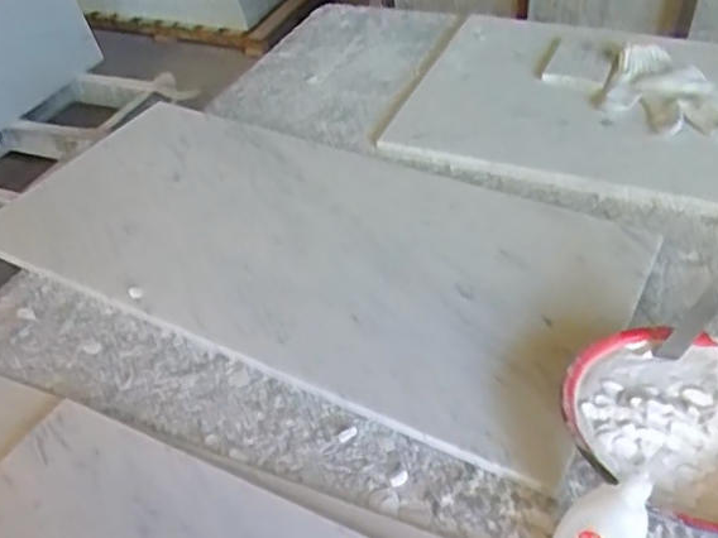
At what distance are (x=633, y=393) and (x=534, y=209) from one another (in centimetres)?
25.5

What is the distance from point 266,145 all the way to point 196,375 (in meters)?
0.315

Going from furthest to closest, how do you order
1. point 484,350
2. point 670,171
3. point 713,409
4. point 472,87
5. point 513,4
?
point 513,4
point 472,87
point 670,171
point 484,350
point 713,409

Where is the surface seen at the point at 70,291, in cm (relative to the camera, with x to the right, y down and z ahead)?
(-26.1, 2.0, 66.0)

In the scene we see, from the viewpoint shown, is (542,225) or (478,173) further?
(478,173)

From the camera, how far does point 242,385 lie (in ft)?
1.922

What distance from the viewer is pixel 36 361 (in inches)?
23.89

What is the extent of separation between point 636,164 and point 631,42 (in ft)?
0.750

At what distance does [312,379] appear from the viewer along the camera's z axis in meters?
0.581

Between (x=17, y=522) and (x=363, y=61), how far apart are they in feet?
2.371

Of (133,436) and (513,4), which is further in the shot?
(513,4)

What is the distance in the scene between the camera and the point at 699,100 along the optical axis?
0.837m

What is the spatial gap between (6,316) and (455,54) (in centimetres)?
64.6

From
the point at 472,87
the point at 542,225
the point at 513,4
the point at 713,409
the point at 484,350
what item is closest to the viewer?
the point at 713,409

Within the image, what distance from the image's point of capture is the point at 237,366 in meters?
0.599

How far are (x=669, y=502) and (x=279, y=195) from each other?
424 millimetres

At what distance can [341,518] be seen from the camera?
48.2 centimetres

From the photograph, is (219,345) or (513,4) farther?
(513,4)

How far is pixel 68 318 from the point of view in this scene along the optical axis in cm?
64.1

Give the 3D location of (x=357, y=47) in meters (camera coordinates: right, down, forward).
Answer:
(-0.003, -0.307, 1.029)

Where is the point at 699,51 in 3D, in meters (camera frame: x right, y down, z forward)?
(0.413, -0.265, 0.924)

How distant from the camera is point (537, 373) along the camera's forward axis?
573mm

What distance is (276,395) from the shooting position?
0.575 metres
